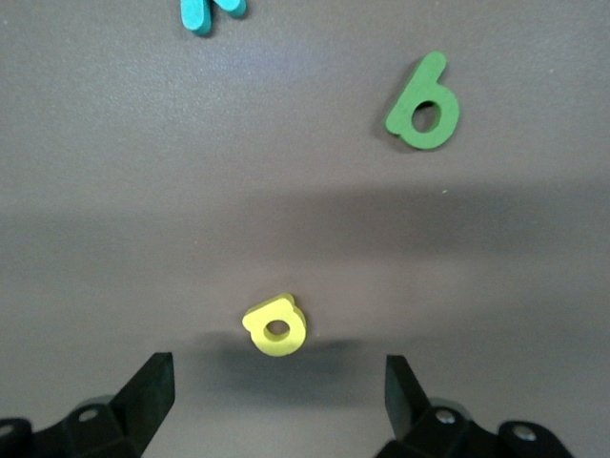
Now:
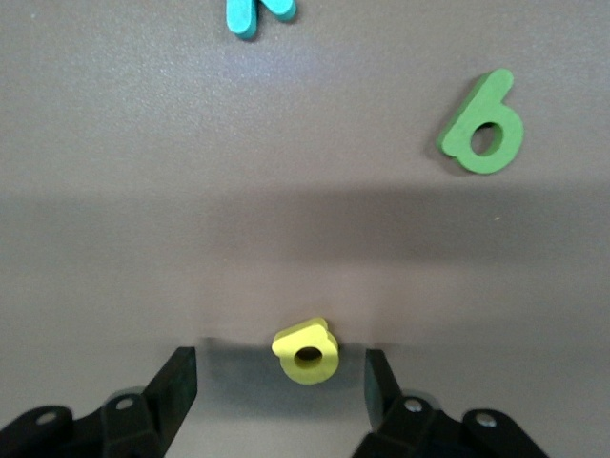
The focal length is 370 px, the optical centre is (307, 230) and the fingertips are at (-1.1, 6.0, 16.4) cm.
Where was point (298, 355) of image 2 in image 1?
[267, 328]
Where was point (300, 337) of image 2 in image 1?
[268, 311]
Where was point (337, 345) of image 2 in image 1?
[305, 319]
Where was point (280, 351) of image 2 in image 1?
[250, 325]
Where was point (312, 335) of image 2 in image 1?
[278, 309]
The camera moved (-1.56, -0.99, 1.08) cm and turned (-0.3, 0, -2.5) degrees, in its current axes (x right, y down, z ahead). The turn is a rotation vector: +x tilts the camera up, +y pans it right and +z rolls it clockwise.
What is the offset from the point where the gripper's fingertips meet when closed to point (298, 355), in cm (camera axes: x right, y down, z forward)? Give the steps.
Same point in image 1: (267, 328)
Lens distortion: small
With the camera's turn undone = (267, 328) rotated by (0.3, 0, 2.5) degrees = (263, 324)
Parallax in x = 263 - 298 = -35 px
Pixels from centre = 263 - 307 = -44 px
Depth = (focal length * move right - pixels from centre * move ahead) / parallax = (370 * (-1.56) - (-44) * 1.08) / (-35) = (-577.2 - (-47.52)) / (-35) = -529.68 / (-35) = 15.1 cm
Right of the camera = (x - centre x) * depth / focal length = (298 - 307) * 15.1 / 370 = -0.4 cm
Down from the camera = (y - centre y) * depth / focal length = (355 - 230) * 15.1 / 370 = 5.1 cm
From the fingertips = (right, down, depth) - fingertips = (-0.4, 5.1, 15.1) - (-1.1, 6.0, 16.4) = (0.7, -0.9, -1.3) cm
Between the fingers? maybe
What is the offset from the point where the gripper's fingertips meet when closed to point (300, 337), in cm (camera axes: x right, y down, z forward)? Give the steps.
Same point in image 1: (268, 311)
Lens distortion: small
With the camera's turn undone = (268, 311) rotated by (0.3, 0, 2.5) degrees = (265, 307)
Parallax in x = 265 - 300 = -35 px
Pixels from centre = 265 - 307 = -42 px
Depth = (focal length * move right - pixels from centre * move ahead) / parallax = (370 * (-1.56) - (-42) * 1.08) / (-35) = (-577.2 - (-45.36)) / (-35) = -531.84 / (-35) = 15.2 cm
Right of the camera = (x - centre x) * depth / focal length = (300 - 307) * 15.2 / 370 = -0.3 cm
Down from the camera = (y - centre y) * depth / focal length = (337 - 230) * 15.2 / 370 = 4.4 cm
From the fingertips = (right, down, depth) - fingertips = (-0.3, 4.4, 15.2) - (-1.1, 6.0, 16.4) = (0.8, -1.6, -1.2) cm
Between the fingers? maybe
